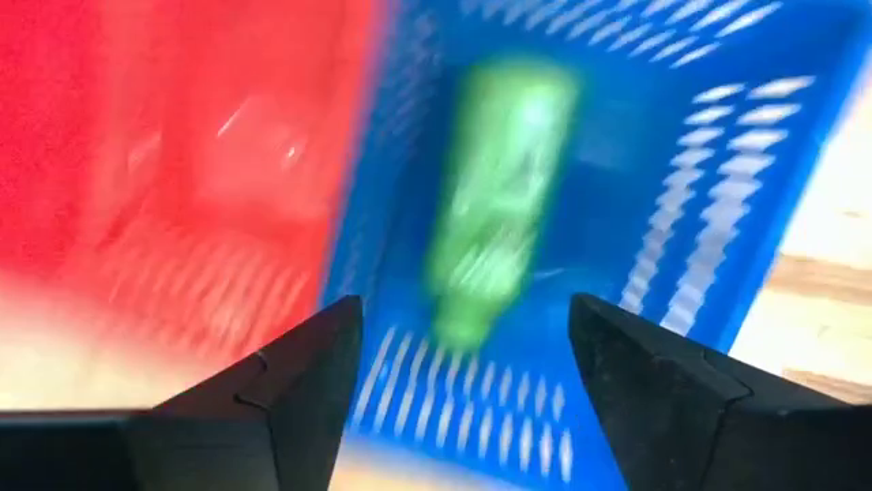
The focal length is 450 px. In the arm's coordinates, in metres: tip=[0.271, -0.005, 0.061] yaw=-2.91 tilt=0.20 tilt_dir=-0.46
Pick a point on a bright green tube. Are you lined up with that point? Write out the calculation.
Bright green tube: pixel (497, 205)
Going straight down, the gripper lands at: (484, 269)
Offset right in the image ≈ 0.004 m
Offset up in the image ≈ 0.022 m
Image right, in the arm's axes = (cos(yaw), sin(yaw)) = (cos(-2.91), sin(-2.91)) = (-0.973, -0.230)
Image up, in the arm's axes = (-sin(yaw), cos(yaw)) = (0.230, -0.973)
Move = offset right * image right + offset up * image up = 0.004 * (-0.973, -0.230) + 0.022 * (0.230, -0.973) = (0.001, -0.022) m
Target = tip + move = (0.271, -0.005) + (0.001, -0.022) = (0.272, -0.027) m
Distance to move = sqrt(0.001^2 + (-0.022)^2) = 0.022 m
Lined up (within 0.02 m)? 0.022 >= 0.02, so no
